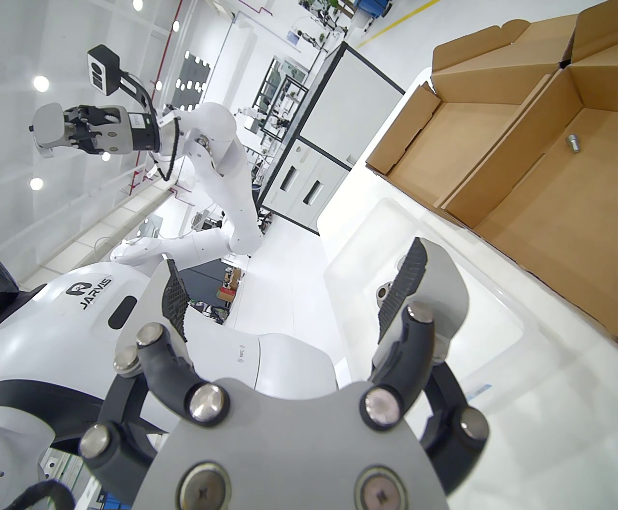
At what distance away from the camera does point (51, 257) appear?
15.520 ft

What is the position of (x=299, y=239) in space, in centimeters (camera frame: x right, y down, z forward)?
(3.4, -10.4, 343.7)

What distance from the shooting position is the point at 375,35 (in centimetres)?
364.6

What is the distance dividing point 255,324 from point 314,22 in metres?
6.298

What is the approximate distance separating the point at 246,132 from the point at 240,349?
19.869ft

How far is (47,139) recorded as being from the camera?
0.941ft

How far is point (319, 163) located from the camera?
0.994 meters

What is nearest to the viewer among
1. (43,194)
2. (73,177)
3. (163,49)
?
(43,194)

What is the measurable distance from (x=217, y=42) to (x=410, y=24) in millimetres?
4588

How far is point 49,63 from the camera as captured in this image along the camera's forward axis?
10.165 ft

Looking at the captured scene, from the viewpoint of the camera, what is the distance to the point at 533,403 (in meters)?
0.194

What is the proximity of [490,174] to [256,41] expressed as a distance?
6816mm

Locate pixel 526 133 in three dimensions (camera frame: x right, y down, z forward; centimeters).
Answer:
(28.8, -14.2, 26.0)

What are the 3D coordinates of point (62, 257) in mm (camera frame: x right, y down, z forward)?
(-5082, 230, 4888)

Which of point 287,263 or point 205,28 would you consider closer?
point 287,263

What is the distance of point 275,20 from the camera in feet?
15.850

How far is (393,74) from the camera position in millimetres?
2511

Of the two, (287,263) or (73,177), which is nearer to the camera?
(287,263)

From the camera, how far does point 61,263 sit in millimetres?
4822

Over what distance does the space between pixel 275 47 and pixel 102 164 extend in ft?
15.658

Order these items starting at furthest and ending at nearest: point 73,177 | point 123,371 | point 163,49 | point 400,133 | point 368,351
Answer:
point 163,49 → point 73,177 → point 400,133 → point 368,351 → point 123,371

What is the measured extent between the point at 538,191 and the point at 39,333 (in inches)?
27.20
